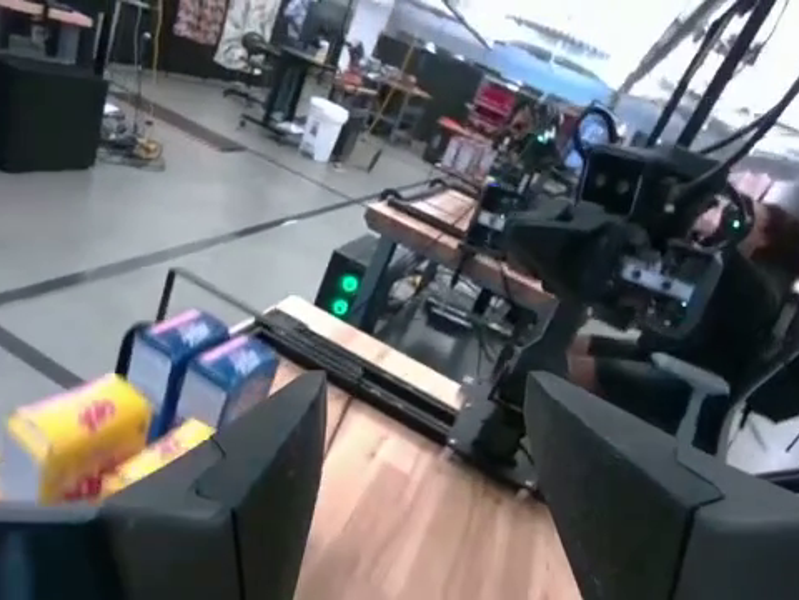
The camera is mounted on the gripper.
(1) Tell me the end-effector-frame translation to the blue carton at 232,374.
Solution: 12.6 cm to the left; 13.3 cm down; 26.6 cm forward
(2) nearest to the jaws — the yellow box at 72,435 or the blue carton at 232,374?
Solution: yellow box
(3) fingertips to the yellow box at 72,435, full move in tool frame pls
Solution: 18.7 cm to the left; 11.8 cm down; 16.1 cm forward
